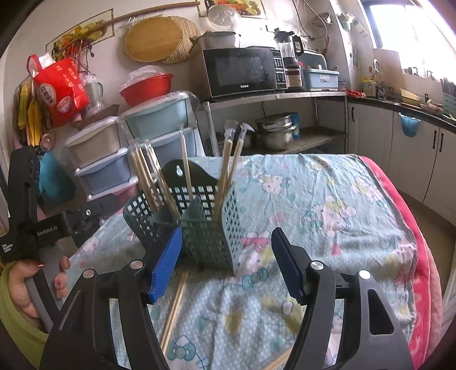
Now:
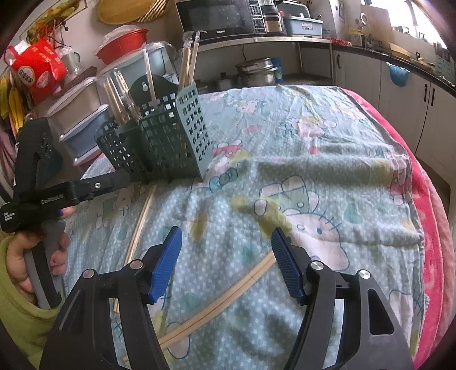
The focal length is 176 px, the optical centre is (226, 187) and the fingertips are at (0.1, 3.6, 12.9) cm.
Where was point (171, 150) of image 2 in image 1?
[208, 250]
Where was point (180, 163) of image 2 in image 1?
[214, 259]
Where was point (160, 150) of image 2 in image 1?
[196, 246]
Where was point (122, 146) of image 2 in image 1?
[154, 231]
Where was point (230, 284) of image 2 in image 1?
[260, 367]
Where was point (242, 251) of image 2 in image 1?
[270, 343]
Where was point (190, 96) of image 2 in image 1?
[230, 200]
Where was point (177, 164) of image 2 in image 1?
[211, 259]
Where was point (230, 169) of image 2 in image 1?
[261, 269]
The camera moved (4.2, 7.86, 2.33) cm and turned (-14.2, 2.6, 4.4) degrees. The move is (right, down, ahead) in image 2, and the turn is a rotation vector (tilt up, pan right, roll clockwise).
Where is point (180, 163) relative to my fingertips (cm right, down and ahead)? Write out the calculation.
In image 1: (214, 259)
Lens distortion: too large to triangulate
Depth ≈ 23.7 cm
Right of the camera ≈ -6.4 cm
Down from the camera ≈ -3.3 cm
From the fingertips = (right, down, depth) - fingertips = (-6.4, -3.3, 23.7) - (0.1, 3.6, 12.9) = (-6.5, -6.9, 10.8) cm
Would closing now pinch that exact spot? no
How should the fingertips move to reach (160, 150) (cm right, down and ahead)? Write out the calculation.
In image 1: (196, 246)
Lens distortion: too large to triangulate
Depth ≈ 22.4 cm
Right of the camera ≈ -9.0 cm
Down from the camera ≈ -5.1 cm
From the fingertips = (right, down, depth) - fingertips = (-9.0, -5.1, 22.4) - (0.1, 3.6, 12.9) = (-9.1, -8.7, 9.5) cm
Would closing now pinch that exact spot? no
